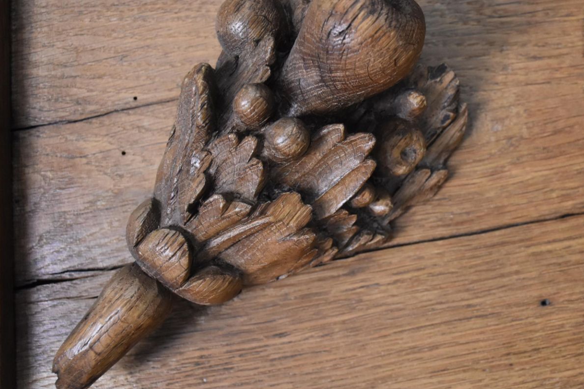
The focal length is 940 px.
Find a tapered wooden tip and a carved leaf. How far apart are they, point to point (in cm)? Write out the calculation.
Tapered wooden tip: pixel (110, 328), depth ≈ 45.3 cm
Carved leaf: pixel (186, 146), depth ≈ 45.9 cm
Offset in the image plane ≈ 9.5 cm
Depth offset = 45.9 - 45.3 = 0.6 cm
Total distance = √(offset in the image plane² + depth offset²) = √(9.5² + 0.6²) = 9.5 cm
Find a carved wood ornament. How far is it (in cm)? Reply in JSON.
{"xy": [280, 155], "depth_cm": 44.8}
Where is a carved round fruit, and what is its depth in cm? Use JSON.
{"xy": [352, 43], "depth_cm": 41.9}
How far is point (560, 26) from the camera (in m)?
0.52
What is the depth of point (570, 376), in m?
0.49
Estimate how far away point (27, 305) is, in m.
0.50
